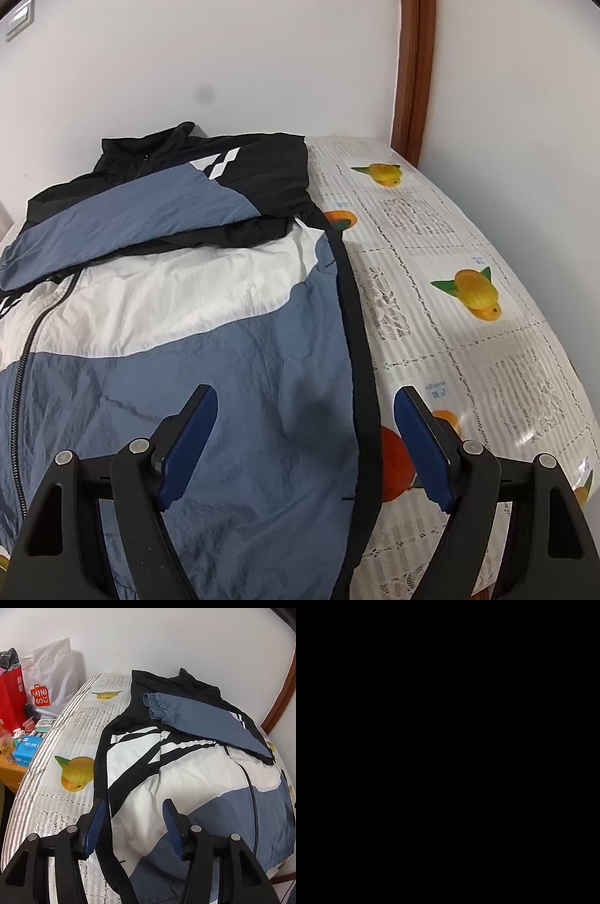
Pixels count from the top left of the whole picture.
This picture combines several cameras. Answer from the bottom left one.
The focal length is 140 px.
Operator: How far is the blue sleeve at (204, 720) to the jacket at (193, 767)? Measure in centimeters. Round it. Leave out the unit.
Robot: 17
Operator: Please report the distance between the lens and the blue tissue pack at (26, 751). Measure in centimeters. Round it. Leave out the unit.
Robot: 29
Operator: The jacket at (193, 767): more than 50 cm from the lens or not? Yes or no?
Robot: no
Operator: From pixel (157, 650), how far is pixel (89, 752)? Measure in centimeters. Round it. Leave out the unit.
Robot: 45
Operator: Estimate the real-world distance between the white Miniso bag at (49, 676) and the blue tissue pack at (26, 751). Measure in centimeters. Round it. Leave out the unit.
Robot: 26
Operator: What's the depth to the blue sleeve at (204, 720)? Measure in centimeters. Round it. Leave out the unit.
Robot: 33
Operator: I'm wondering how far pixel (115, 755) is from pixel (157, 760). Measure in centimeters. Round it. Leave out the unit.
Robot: 6
